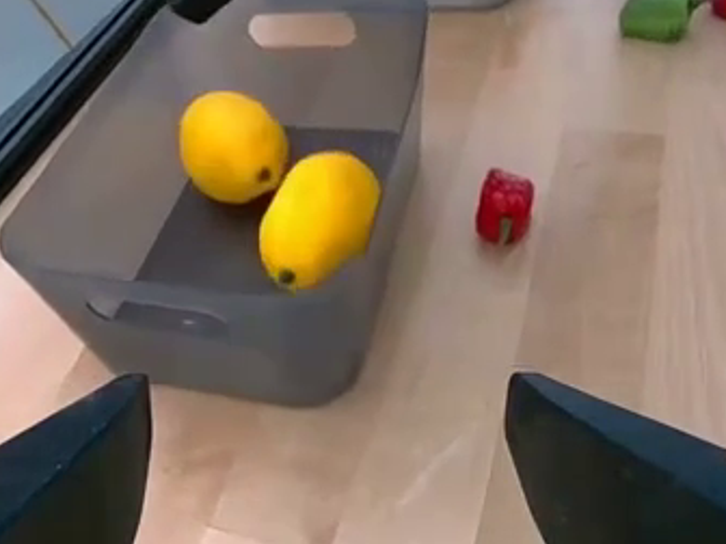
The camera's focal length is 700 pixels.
The hand-frame displacement from the fingertips to the yellow lemon seen at (x=234, y=147) is 2.7 cm to the left, 0.8 cm up and 24.5 cm forward.
For alignment with the pale grey bin seen at (x=135, y=253), the direction of travel is left.
In the photo, the red pepper seen at (x=508, y=191) is found to the right of the gripper.
Only counting the approach direction, the red pepper seen at (x=508, y=191) is forward of the fingertip plane by 20.8 cm.
